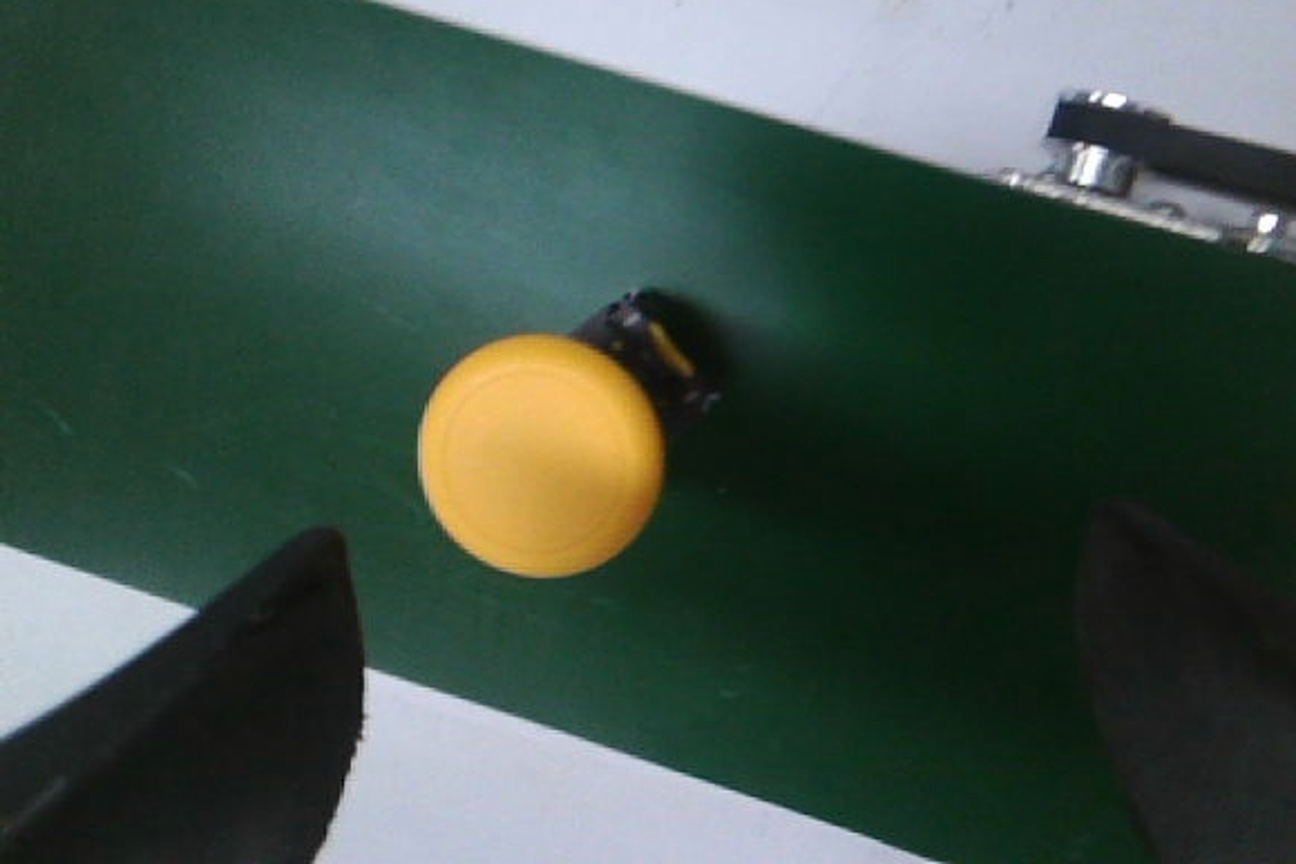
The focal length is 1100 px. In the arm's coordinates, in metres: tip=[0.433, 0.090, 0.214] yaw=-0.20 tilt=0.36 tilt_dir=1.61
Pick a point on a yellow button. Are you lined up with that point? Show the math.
Yellow button: at (539, 445)
Where the gripper would land: (782, 443)
Gap right in the image ≈ -0.033 m
Gap up in the image ≈ 0.011 m
Image right, in the arm's axes = (cos(yaw), sin(yaw)) = (cos(-0.20), sin(-0.20)) = (0.980, -0.199)
Image up, in the arm's axes = (-sin(yaw), cos(yaw)) = (0.199, 0.980)
Move = gap right · image right + gap up · image up = -0.033 · (0.980, -0.199) + 0.011 · (0.199, 0.980) = (-0.030, 0.017) m
Target = tip + move = (0.433, 0.090) + (-0.030, 0.017) = (0.403, 0.107) m
Length of the move = √((-0.030)² + 0.017²) = 0.034 m
Lined up (within 0.02 m)? 0.034 ≥ 0.02, so no
